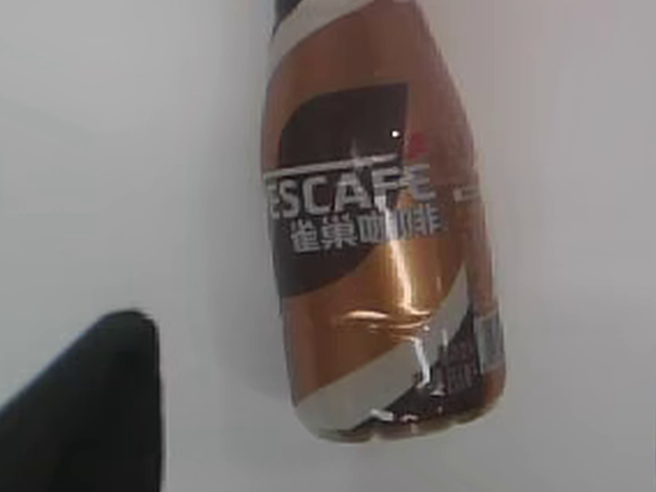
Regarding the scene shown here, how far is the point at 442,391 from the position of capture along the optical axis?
0.932 feet

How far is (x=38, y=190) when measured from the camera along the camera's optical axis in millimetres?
330

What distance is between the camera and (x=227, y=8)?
12.93 inches

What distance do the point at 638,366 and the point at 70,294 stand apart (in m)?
0.168

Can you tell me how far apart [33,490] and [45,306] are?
251 millimetres

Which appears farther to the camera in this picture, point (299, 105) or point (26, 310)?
point (26, 310)

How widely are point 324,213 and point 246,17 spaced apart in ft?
0.259

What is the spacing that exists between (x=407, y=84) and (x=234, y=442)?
0.121 metres

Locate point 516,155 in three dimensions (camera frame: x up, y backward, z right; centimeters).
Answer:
(2.7, -33.8, 5.6)

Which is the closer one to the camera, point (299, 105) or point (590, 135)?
point (299, 105)

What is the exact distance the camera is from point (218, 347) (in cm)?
33.7

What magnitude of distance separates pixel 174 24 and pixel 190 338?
9.1 centimetres

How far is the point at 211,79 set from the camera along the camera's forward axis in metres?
0.330

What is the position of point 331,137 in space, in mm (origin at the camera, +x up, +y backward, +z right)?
(27, -280, 1)

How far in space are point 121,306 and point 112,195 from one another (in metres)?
0.032

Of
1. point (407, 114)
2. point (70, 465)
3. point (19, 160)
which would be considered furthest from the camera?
point (19, 160)

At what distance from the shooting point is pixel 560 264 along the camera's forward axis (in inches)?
13.44

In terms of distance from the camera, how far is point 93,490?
0.101m

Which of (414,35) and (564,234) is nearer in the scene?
(414,35)

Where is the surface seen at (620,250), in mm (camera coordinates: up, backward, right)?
(-2, -342, 88)

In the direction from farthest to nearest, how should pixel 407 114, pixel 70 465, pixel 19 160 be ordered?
pixel 19 160
pixel 407 114
pixel 70 465

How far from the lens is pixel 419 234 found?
0.280 metres

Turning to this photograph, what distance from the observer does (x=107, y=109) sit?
32.9cm
